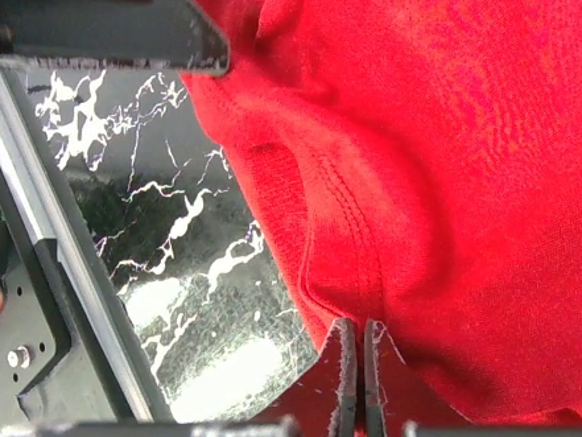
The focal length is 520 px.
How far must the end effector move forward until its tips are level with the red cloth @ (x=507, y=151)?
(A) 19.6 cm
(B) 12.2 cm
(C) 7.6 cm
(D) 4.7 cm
D

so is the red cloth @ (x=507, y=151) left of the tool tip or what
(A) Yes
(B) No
B

